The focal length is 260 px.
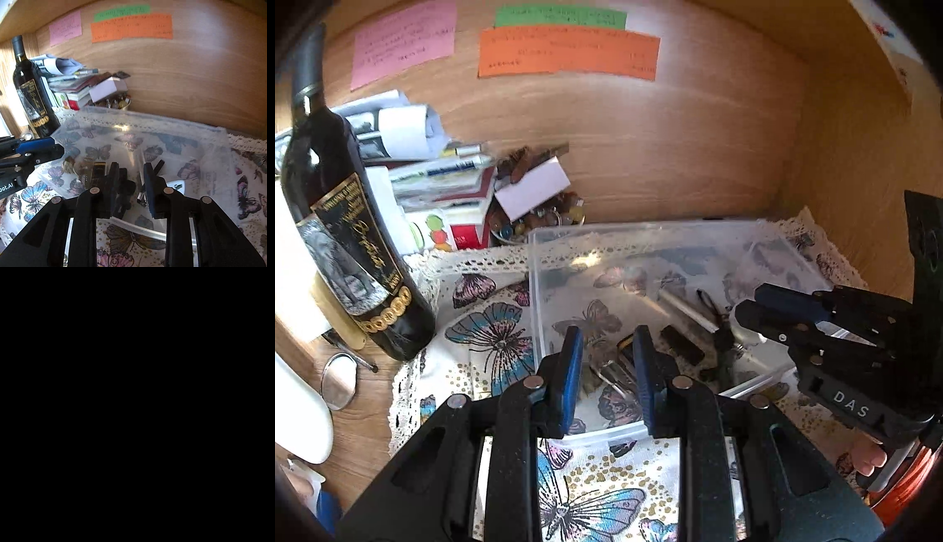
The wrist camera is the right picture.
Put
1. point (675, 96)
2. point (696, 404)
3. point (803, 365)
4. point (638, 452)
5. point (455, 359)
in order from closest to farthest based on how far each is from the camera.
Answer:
point (696, 404), point (803, 365), point (638, 452), point (455, 359), point (675, 96)

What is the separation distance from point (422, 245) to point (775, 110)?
521 mm

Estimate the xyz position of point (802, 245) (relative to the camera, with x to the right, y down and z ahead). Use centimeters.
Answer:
(33.6, -4.2, 35.5)

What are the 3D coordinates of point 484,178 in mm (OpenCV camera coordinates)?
(-111, -82, 201)

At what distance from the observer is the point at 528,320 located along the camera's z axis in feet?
0.703

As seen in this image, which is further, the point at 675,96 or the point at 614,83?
the point at 675,96

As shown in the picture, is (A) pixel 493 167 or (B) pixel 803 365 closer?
(B) pixel 803 365

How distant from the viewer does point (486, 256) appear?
0.224 meters

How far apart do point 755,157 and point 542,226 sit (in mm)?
367

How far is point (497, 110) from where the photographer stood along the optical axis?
228mm

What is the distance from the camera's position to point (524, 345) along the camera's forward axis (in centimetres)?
19.4

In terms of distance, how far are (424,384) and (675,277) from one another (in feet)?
0.885

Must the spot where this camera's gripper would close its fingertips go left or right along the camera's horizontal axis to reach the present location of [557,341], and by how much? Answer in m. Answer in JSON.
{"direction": "left", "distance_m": 0.043}

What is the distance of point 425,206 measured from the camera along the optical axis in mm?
166

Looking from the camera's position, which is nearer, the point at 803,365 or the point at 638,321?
the point at 803,365

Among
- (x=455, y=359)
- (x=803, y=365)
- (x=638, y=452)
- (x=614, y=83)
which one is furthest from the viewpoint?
(x=614, y=83)

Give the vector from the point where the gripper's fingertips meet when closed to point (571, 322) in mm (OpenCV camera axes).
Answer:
(-32, 12, 90)

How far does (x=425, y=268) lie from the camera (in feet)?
0.634

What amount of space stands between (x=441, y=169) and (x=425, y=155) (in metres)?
0.021

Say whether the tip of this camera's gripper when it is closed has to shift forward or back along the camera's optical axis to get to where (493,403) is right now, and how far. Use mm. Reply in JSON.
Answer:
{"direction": "back", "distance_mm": 60}

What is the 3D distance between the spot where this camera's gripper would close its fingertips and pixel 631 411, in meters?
0.078

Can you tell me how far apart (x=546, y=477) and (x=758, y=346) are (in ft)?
0.711

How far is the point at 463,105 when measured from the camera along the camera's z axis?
0.684 ft

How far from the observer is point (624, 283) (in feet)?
0.868

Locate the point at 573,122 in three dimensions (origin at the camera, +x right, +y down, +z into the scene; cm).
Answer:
(-4.2, -17.5, 26.5)

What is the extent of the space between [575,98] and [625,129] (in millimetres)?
77

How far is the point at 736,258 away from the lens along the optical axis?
0.315 m
